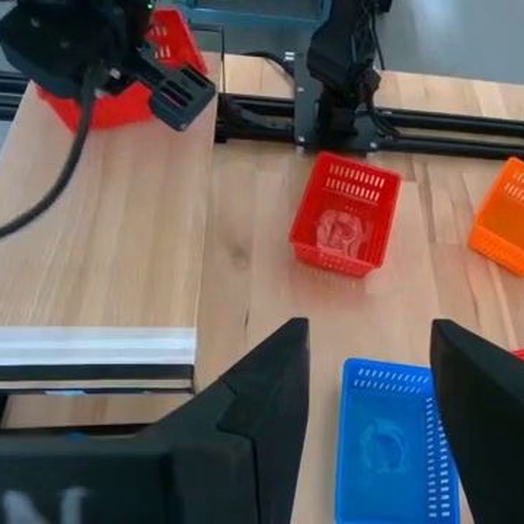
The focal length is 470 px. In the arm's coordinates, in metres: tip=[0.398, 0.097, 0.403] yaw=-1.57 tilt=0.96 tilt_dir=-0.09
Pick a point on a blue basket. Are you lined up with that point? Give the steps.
Blue basket: pixel (387, 435)
Where the gripper would land, going straight down: (280, 516)
Offset right in the image ≈ 0.112 m
Offset up in the image ≈ 0.078 m
Image right, in the arm's axes = (cos(yaw), sin(yaw)) = (cos(-1.57), sin(-1.57)) = (0.001, -1.000)
Image up, in the arm's axes = (-sin(yaw), cos(yaw)) = (1.000, 0.001)
Move = offset right · image right + offset up · image up = 0.112 · (0.001, -1.000) + 0.078 · (1.000, 0.001) = (0.078, -0.112) m
Goal = tip + move = (0.398, 0.097) + (0.078, -0.112) = (0.476, -0.015) m
Distance to move = √(0.078² + (-0.112)²) = 0.136 m
Lined up (within 0.02 m)? 0.136 ≥ 0.02, so no
